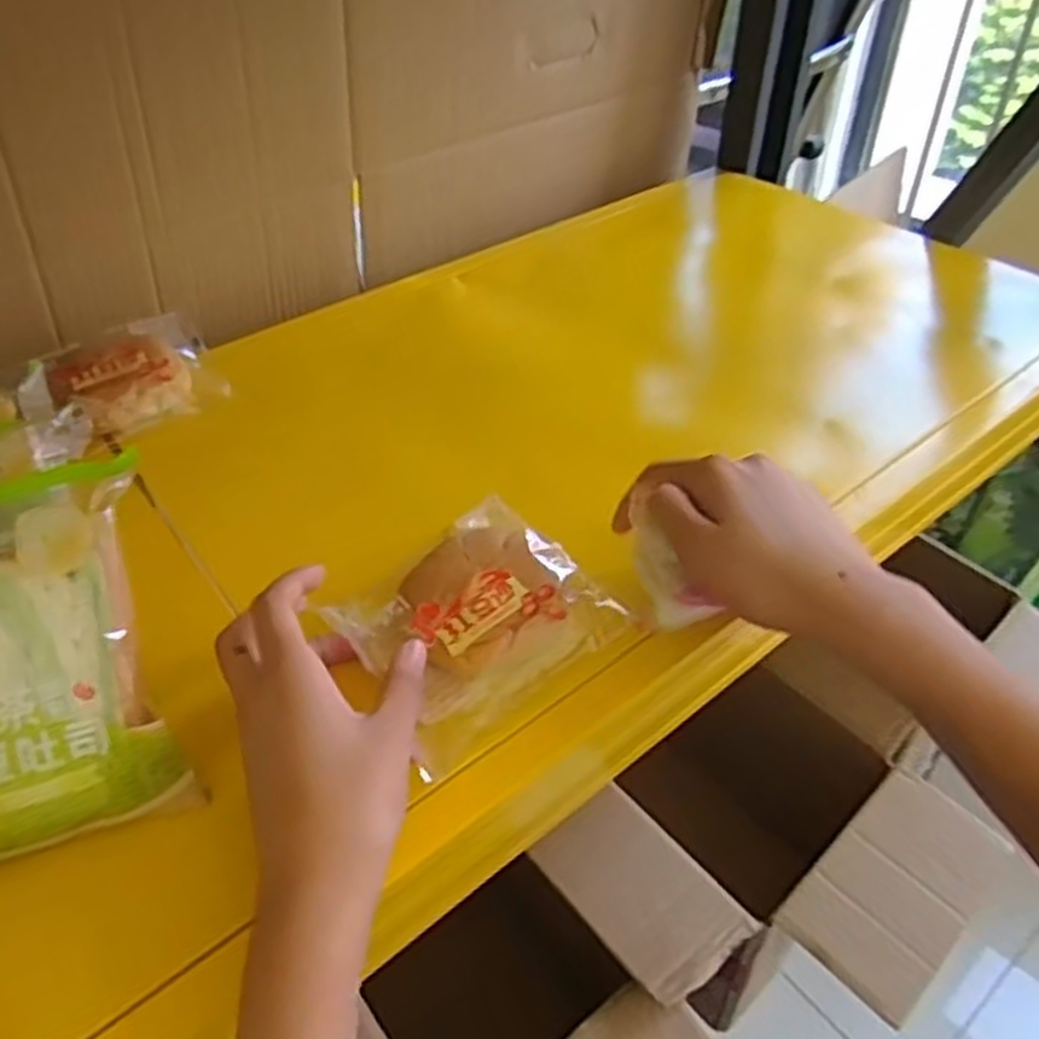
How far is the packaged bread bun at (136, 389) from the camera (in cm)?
58.2
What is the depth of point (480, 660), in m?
0.396
